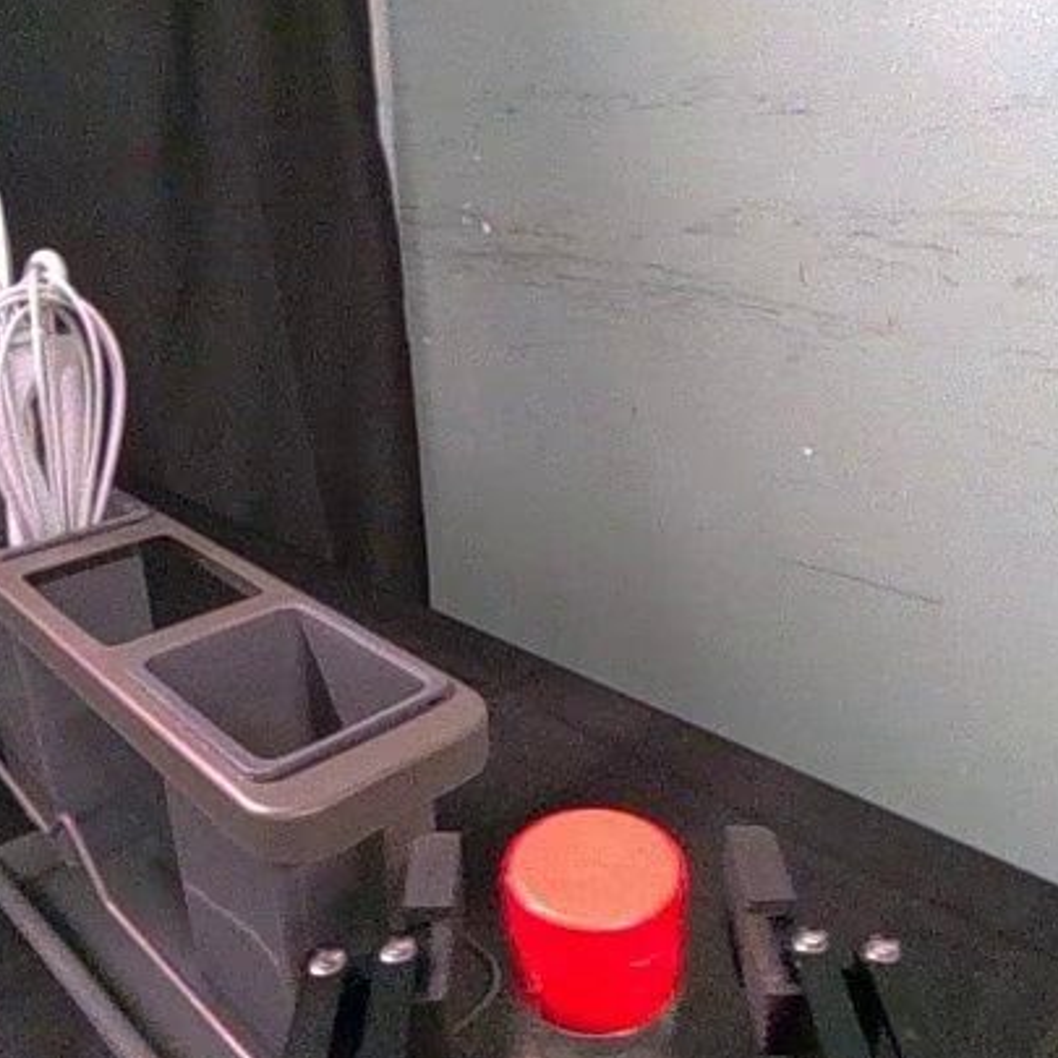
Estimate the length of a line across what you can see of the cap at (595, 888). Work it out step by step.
True span ≈ 3.5 cm
Opposite edges: (595, 808), (595, 1038)
Span in pixels = 1038 - 808 = 230 px
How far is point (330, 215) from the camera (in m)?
0.936
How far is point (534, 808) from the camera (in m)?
0.446
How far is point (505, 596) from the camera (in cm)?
102.8
